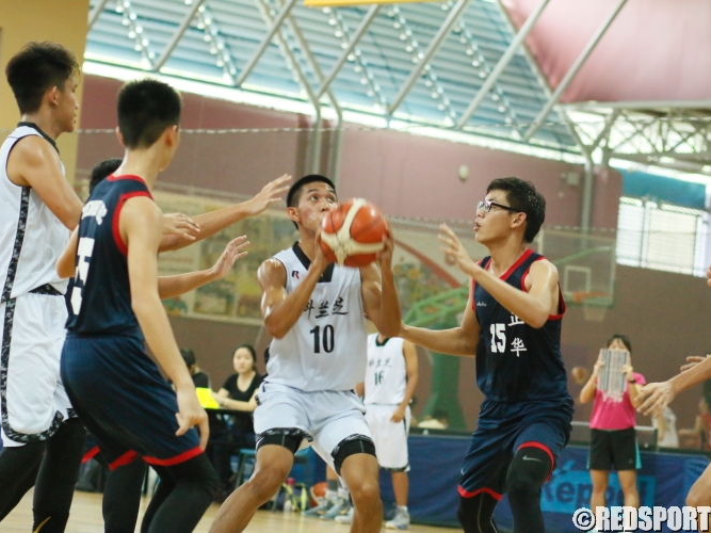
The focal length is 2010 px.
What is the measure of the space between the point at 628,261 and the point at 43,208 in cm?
1195

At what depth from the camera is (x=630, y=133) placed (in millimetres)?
25641

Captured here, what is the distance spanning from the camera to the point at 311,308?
380 inches

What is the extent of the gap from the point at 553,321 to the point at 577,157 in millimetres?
12732

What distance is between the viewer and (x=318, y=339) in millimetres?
9578

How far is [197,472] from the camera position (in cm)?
692

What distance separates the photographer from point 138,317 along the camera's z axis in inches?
258

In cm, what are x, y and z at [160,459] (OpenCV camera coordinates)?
(-67, 66, 688)

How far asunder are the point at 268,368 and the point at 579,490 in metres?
9.07

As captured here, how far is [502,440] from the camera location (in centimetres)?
924

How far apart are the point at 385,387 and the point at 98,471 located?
12.0 feet

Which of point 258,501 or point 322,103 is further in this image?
point 322,103

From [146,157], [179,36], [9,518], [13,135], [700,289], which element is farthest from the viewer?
[179,36]

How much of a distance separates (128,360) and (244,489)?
212 centimetres

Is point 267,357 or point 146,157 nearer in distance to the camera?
point 146,157

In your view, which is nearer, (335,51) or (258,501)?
(258,501)

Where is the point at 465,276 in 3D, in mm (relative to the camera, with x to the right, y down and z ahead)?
(1131, 104, 20743)

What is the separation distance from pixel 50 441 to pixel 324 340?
1609 mm

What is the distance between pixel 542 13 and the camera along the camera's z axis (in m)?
32.4

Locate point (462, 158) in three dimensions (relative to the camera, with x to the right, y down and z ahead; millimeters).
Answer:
(1233, -1251, 23283)

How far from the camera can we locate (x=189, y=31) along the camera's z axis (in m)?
31.5

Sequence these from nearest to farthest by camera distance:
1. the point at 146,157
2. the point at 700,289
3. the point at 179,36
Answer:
the point at 146,157 → the point at 700,289 → the point at 179,36

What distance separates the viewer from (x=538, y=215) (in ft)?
32.0
